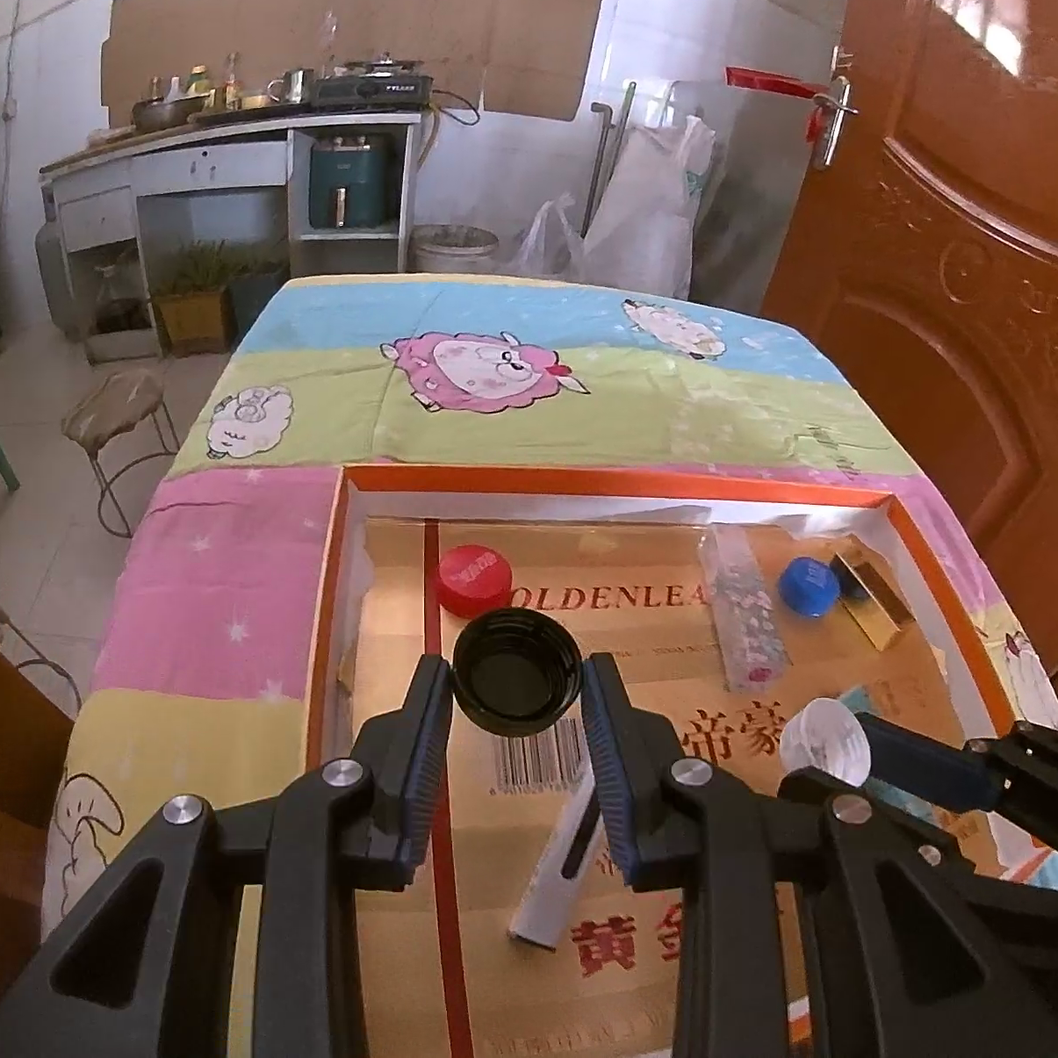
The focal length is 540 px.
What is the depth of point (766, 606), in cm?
20.2
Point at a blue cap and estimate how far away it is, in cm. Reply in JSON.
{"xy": [809, 588], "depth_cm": 22.6}
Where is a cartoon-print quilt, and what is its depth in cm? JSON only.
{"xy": [350, 370], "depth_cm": 32.3}
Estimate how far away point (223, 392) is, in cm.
29.6
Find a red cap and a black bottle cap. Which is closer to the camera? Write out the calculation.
Red cap: pixel (472, 576), depth ≈ 20.7 cm
Black bottle cap: pixel (516, 667), depth ≈ 12.8 cm
Compare the depths: 12.8 < 20.7
Closer: black bottle cap
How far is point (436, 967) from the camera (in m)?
0.120
